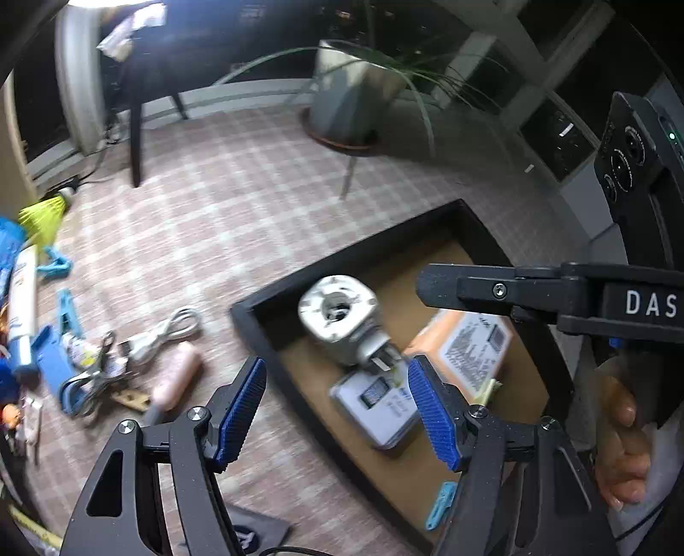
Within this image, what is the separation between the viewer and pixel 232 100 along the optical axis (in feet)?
1.081

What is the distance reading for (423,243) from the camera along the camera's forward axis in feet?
1.031

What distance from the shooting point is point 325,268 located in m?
0.204

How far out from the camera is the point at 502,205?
0.469 m

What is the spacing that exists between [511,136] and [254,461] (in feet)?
4.787

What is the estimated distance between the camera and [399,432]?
0.599 ft

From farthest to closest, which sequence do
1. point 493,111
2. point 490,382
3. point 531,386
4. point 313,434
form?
1. point 493,111
2. point 531,386
3. point 490,382
4. point 313,434

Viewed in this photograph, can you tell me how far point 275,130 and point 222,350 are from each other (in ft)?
1.023

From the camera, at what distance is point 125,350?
0.152 metres

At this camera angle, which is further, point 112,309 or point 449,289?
point 112,309

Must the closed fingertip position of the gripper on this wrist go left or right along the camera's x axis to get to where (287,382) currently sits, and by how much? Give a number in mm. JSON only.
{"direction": "left", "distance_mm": 32}

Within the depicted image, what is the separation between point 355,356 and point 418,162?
370 millimetres

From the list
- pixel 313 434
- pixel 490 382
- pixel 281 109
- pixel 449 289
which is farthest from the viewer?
pixel 281 109

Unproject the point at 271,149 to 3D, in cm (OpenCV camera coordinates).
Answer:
(-8.9, -18.3, 30.7)

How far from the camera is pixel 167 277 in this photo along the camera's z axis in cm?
20.0

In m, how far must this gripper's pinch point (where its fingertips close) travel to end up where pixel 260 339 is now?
0.060

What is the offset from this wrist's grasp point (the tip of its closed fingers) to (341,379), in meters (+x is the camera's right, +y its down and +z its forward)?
(0.003, 0.037, 0.068)

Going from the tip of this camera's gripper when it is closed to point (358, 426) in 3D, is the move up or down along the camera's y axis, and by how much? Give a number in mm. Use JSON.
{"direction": "down", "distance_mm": 72}

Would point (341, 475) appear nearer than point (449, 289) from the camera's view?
No

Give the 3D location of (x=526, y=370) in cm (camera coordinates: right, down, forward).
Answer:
(27.2, 12.0, 29.4)

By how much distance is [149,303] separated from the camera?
0.185m

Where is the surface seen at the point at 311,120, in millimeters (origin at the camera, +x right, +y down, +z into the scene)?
(-41, -252, 336)

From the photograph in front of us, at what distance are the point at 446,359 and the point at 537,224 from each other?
22.58 inches

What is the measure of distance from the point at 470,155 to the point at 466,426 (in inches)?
25.71

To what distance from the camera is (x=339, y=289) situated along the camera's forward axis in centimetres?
19.6

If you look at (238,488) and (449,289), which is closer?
(449,289)

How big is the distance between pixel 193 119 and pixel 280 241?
268 mm
